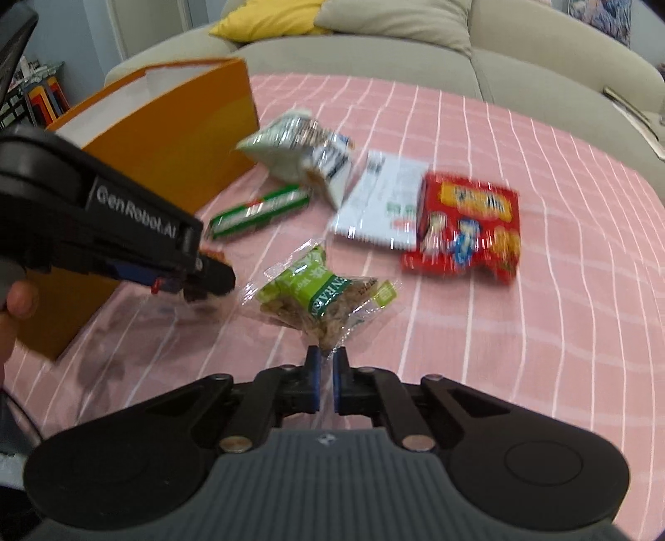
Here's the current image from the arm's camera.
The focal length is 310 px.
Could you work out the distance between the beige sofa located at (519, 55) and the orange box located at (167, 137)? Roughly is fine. Roughly 112 cm
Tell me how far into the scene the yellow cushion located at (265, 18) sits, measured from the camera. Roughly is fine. Roughly 67 cm
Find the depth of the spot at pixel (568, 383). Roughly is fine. Roughly 15 cm
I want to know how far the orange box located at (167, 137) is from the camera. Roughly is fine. Roughly 20 cm
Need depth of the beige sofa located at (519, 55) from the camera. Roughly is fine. Roughly 68 cm
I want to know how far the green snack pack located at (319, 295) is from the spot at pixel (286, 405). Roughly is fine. Roughly 6 cm
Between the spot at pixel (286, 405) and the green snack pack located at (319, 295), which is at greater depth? The green snack pack located at (319, 295)
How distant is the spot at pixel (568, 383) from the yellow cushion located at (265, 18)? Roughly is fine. Roughly 107 cm
